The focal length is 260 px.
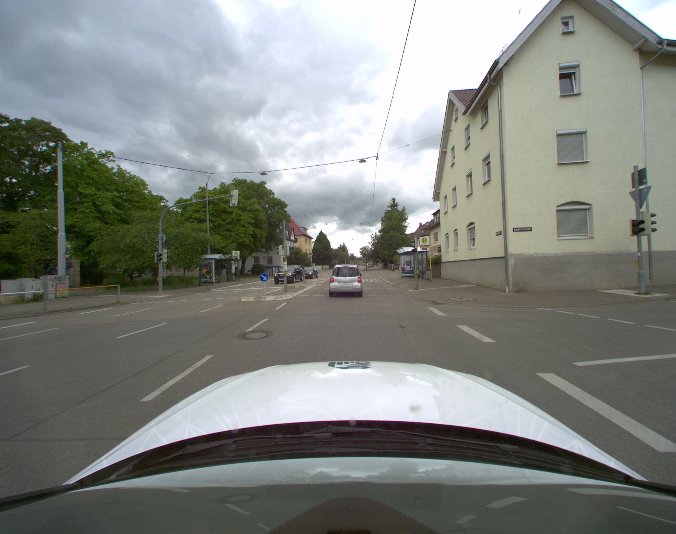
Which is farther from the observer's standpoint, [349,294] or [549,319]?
[349,294]

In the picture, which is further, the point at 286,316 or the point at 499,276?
the point at 499,276

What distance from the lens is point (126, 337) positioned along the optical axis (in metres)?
6.23

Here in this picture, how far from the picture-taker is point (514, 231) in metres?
11.0

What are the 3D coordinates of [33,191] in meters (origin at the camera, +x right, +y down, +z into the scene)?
(-27.46, -6.76, 24.16)

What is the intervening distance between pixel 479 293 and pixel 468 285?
141 inches

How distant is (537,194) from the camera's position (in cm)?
1087

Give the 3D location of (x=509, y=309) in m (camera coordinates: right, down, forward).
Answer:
(5.68, 1.38, 8.45)

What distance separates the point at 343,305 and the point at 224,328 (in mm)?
4470

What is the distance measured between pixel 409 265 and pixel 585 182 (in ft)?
50.2

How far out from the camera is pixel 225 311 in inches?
367

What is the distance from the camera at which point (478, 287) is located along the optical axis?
13.6 meters

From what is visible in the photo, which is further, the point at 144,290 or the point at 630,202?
the point at 144,290

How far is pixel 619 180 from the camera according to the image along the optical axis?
10388mm

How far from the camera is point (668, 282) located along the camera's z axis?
10.4 meters

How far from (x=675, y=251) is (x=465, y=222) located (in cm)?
854

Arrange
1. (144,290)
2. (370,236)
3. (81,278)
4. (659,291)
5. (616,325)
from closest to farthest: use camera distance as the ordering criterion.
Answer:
1. (616,325)
2. (659,291)
3. (144,290)
4. (81,278)
5. (370,236)

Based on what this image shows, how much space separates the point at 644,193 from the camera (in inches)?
404

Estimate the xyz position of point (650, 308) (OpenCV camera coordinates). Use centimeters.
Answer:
(894, 116, 717)

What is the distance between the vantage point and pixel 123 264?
60.0 ft

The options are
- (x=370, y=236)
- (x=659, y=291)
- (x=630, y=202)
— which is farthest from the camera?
(x=370, y=236)

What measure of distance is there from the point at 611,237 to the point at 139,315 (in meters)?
18.8

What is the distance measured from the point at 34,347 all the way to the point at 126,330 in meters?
1.61
